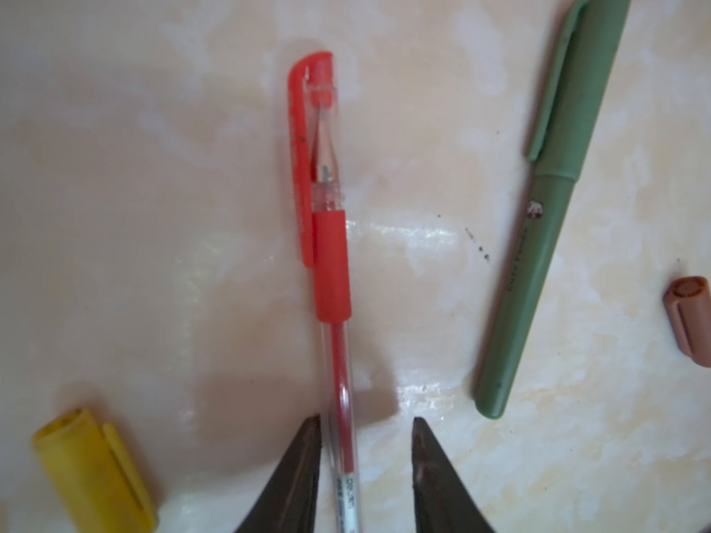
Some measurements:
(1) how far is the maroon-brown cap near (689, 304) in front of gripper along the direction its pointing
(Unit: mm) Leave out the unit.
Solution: 42
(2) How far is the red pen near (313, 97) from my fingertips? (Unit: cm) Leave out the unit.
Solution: 9.4
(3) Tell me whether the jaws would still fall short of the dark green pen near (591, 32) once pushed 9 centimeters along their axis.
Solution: no
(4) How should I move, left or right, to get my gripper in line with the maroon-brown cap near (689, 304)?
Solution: right
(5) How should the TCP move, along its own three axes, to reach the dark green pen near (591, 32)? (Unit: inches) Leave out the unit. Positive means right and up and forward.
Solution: 2.8, 4.2, 2.0
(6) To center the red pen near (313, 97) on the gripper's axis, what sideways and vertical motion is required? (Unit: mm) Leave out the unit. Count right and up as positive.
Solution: -14, 89
